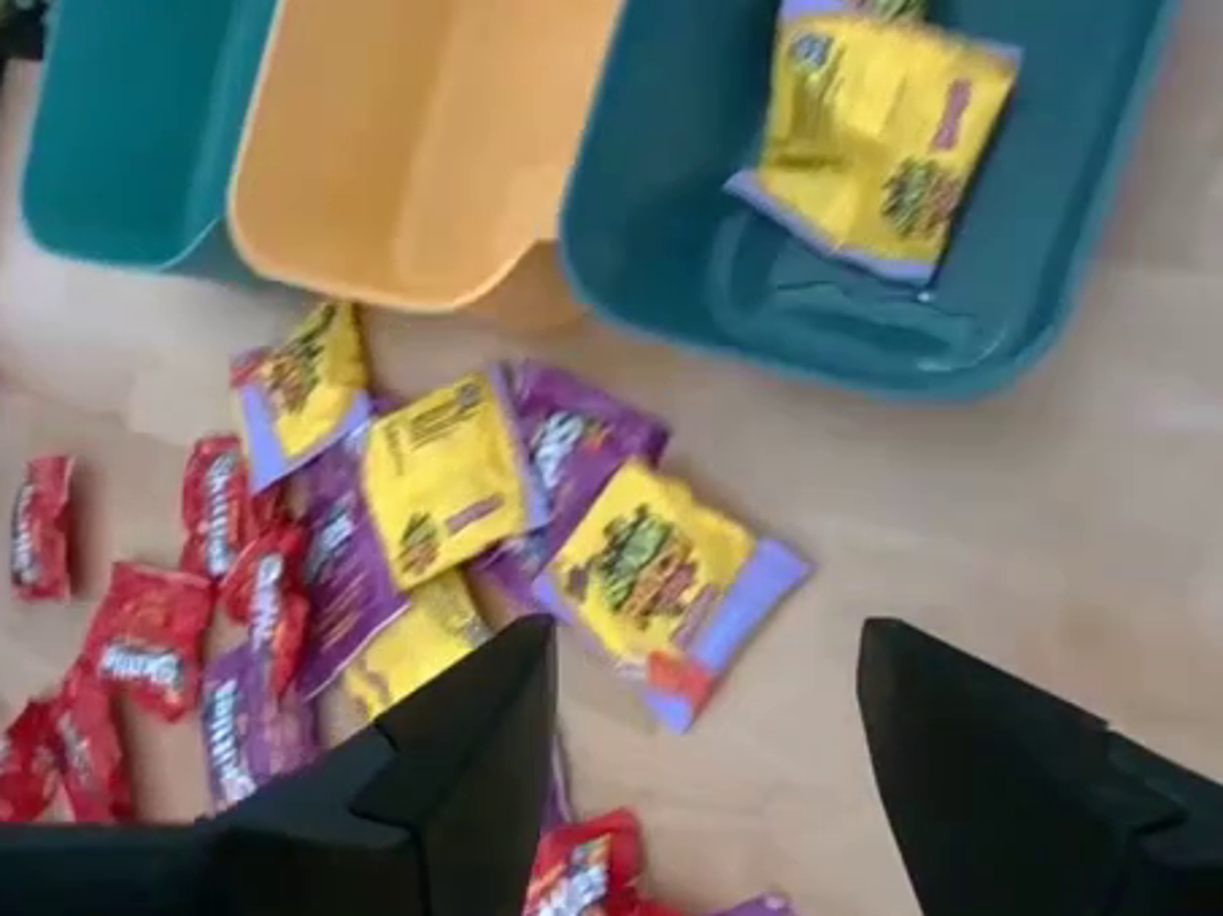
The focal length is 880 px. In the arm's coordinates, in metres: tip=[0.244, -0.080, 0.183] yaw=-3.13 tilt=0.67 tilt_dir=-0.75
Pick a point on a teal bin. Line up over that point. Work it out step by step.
Teal bin: at (689, 268)
Going straight down, the gripper lands at: (967, 592)
Error right in the picture ≈ -0.086 m
Error up in the picture ≈ 0.113 m
Picture right, in the arm's axes = (cos(yaw), sin(yaw)) = (cos(-3.13), sin(-3.13)) = (-1.000, -0.012)
Picture up, in the arm's axes = (-sin(yaw), cos(yaw)) = (0.012, -1.000)
Move = error right × picture right + error up × picture up = -0.086 × (-1.000, -0.012) + 0.113 × (0.012, -1.000) = (0.087, -0.112) m
Goal = tip + move = (0.244, -0.080) + (0.087, -0.112) = (0.331, -0.192) m
Length of the move = √(0.087² + (-0.112)²) = 0.142 m
Lined up already (within 0.02 m)? 0.142 ≥ 0.02, so no
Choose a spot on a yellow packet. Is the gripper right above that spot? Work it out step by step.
Yellow packet: at (454, 495)
Going straight down, the gripper lands at: (967, 592)
Error right in the picture ≈ -0.186 m
Error up in the picture ≈ 0.036 m
Picture right, in the arm's axes = (cos(yaw), sin(yaw)) = (cos(-3.13), sin(-3.13)) = (-1.000, -0.012)
Picture up, in the arm's axes = (-sin(yaw), cos(yaw)) = (0.012, -1.000)
Move = error right × picture right + error up × picture up = -0.186 × (-1.000, -0.012) + 0.036 × (0.012, -1.000) = (0.186, -0.034) m
Goal = tip + move = (0.244, -0.080) + (0.186, -0.034) = (0.430, -0.114) m
Length of the move = √(0.186² + (-0.034)²) = 0.189 m
Lined up (within 0.02 m)? 0.189 ≥ 0.02, so no
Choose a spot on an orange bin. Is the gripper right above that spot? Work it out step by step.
Orange bin: at (419, 95)
Going straight down, the gripper lands at: (967, 592)
Error right in the picture ≈ -0.215 m
Error up in the picture ≈ 0.212 m
Picture right, in the arm's axes = (cos(yaw), sin(yaw)) = (cos(-3.13), sin(-3.13)) = (-1.000, -0.012)
Picture up, in the arm's axes = (-sin(yaw), cos(yaw)) = (0.012, -1.000)
Move = error right × picture right + error up × picture up = -0.215 × (-1.000, -0.012) + 0.212 × (0.012, -1.000) = (0.218, -0.209) m
Goal = tip + move = (0.244, -0.080) + (0.218, -0.209) = (0.462, -0.289) m
Length of the move = √(0.218² + (-0.209)²) = 0.302 m
Lined up (within 0.02 m)? 0.302 ≥ 0.02, so no
